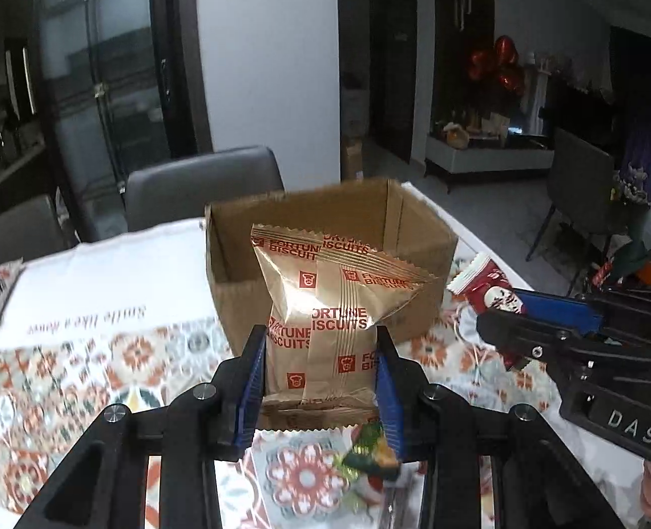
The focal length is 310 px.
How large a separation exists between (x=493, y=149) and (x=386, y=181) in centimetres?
235.7

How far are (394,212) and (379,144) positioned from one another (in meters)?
3.255

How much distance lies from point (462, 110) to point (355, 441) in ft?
9.093

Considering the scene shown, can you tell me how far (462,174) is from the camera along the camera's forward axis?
2.355 meters

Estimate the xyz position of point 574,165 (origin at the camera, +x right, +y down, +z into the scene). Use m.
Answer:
(1.152, -0.443, 1.034)

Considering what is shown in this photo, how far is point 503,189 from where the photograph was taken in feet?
7.908

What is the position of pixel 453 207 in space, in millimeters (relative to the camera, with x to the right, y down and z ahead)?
(950, -416, 2134)

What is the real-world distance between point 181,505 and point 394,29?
3.337 metres

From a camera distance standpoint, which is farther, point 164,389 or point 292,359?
point 164,389

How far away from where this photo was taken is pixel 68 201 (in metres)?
1.172

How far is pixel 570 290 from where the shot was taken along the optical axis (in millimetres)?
1305

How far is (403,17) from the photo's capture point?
212.7 centimetres

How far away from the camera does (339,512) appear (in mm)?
216

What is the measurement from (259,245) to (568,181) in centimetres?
161.5

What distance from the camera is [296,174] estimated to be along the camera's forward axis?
1.454 meters

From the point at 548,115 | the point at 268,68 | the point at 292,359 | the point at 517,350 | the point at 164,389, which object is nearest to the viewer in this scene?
the point at 292,359

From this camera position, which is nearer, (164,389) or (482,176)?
(164,389)

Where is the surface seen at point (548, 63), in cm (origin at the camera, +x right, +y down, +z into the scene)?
(233.8, -205.1, 207.2)

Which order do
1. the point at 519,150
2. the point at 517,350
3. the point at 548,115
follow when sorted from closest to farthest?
the point at 517,350, the point at 519,150, the point at 548,115

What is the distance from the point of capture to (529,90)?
2262 millimetres

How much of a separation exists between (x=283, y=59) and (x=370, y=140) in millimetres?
2513

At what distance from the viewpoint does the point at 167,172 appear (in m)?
0.615

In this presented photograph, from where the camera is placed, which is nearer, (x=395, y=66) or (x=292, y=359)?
(x=292, y=359)
